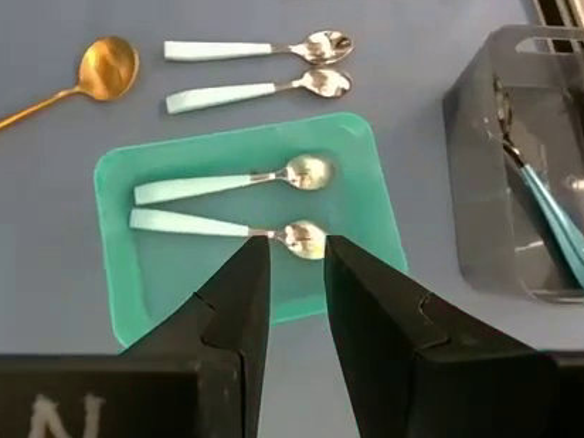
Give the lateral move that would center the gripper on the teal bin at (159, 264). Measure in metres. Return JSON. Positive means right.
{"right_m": -0.087}
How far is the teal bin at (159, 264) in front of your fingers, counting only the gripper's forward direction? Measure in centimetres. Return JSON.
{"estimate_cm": 20.3}
